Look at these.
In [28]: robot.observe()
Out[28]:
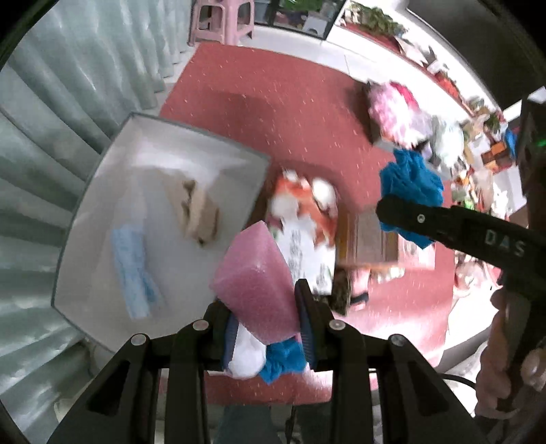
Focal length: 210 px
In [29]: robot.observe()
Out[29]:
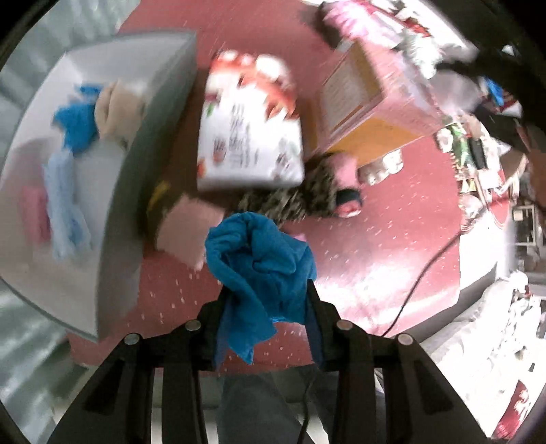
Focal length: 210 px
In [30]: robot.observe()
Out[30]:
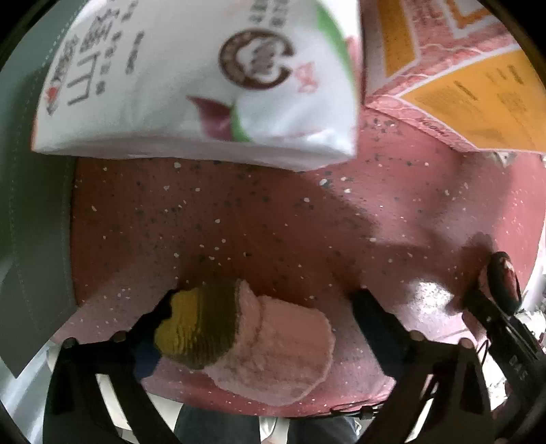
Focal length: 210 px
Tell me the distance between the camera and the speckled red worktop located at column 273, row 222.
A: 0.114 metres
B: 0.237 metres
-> A
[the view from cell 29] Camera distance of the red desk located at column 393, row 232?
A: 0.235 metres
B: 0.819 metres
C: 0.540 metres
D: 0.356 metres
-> A
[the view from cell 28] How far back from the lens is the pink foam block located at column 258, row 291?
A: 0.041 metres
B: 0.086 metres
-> B
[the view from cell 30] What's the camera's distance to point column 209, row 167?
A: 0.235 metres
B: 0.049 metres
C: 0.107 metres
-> C
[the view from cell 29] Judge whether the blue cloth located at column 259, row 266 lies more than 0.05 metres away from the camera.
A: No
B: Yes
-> B
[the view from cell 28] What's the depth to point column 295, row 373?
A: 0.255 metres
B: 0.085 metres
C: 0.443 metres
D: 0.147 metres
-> A
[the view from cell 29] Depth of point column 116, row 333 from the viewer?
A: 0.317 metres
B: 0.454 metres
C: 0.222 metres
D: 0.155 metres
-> D
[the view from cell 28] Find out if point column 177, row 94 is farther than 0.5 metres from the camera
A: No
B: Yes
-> A
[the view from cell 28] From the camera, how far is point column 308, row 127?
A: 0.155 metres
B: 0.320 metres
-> B
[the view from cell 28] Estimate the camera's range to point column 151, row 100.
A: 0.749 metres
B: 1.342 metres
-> A
